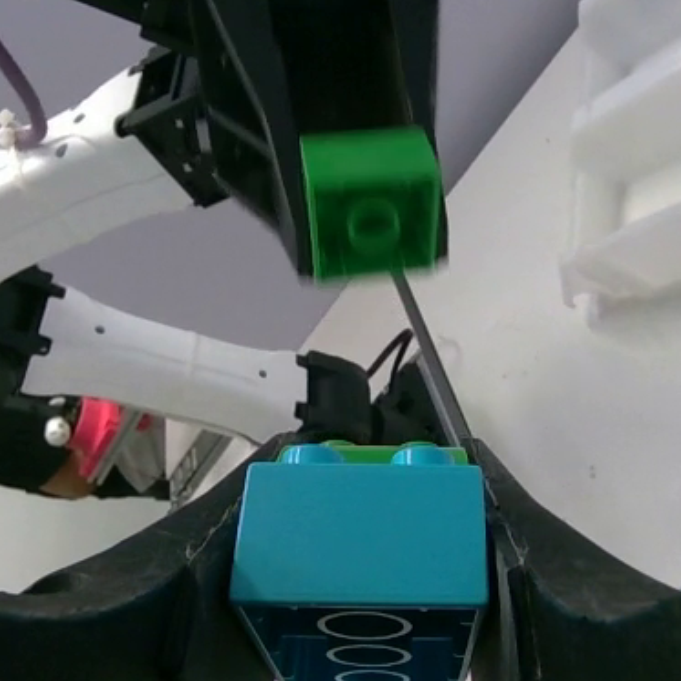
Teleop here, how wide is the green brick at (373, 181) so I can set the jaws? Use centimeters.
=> It's about 3.3 cm across.
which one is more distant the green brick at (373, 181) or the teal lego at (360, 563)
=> The green brick, I'd say.
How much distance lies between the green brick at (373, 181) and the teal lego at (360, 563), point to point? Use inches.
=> Around 4.3 in, point to point.
